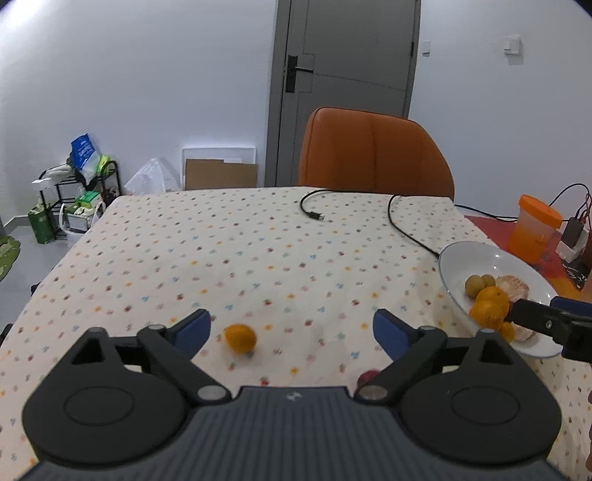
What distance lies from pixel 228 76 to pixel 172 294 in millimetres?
1458

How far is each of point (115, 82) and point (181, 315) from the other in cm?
169.7

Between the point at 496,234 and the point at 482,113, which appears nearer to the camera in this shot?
the point at 496,234

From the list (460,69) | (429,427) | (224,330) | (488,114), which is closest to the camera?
(429,427)

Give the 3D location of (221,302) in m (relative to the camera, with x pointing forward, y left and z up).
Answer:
(0.250, 0.068, -0.052)

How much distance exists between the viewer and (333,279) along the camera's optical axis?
0.290 meters

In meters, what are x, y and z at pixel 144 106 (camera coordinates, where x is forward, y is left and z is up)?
(1.289, 0.878, 0.828)

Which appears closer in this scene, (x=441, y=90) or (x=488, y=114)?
(x=488, y=114)

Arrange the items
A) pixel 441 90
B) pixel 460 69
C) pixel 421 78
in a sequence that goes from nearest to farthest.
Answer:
pixel 460 69 < pixel 441 90 < pixel 421 78

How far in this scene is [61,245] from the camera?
139.2 cm

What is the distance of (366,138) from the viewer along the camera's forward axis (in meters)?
0.617

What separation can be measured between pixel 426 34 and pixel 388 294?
169.6cm

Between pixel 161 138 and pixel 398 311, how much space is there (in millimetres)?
1626

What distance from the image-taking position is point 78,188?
1301mm

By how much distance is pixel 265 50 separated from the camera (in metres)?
1.229

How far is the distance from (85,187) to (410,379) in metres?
1.937

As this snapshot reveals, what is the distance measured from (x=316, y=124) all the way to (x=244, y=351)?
19.19 inches

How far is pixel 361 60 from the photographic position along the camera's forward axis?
1.296 m

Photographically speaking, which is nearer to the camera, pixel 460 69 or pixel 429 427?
pixel 429 427

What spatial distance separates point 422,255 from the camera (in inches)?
13.52

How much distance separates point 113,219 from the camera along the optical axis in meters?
0.361

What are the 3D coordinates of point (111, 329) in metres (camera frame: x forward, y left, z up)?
(0.201, 0.165, -0.075)

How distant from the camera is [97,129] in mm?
1290
